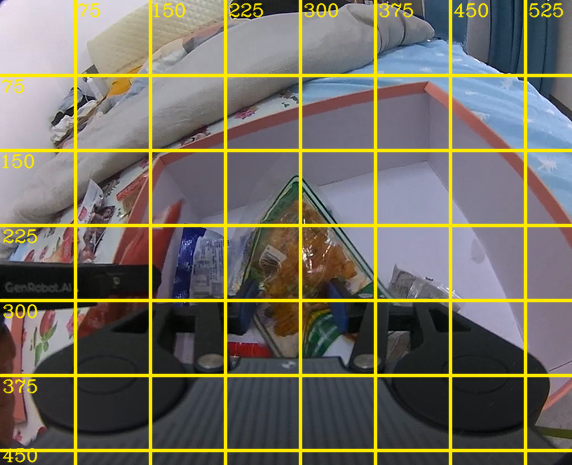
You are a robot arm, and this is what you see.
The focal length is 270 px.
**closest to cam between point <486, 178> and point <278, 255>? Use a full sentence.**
The nearer to the camera, of point <486, 178> and point <278, 255>, is point <278, 255>.

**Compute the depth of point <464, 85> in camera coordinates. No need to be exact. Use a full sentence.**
In this image, the depth of point <464, 85> is roughly 17 inches.

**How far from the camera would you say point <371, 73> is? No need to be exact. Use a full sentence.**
The estimated depth of point <371, 73> from the camera is 21 inches.

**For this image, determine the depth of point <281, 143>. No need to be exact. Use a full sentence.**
In this image, the depth of point <281, 143> is roughly 11 inches.

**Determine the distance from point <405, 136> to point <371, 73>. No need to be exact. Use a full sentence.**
As the crow flies, point <405, 136> to point <371, 73> is 14 inches.

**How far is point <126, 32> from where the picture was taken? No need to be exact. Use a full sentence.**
From the viewpoint of this photo, point <126, 32> is 48 inches away.

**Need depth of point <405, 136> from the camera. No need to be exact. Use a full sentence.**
Along the camera's viewing axis, point <405, 136> is 12 inches out.

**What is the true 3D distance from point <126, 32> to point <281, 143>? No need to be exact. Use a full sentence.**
The direct distance between point <126, 32> and point <281, 143> works out to 75 inches.

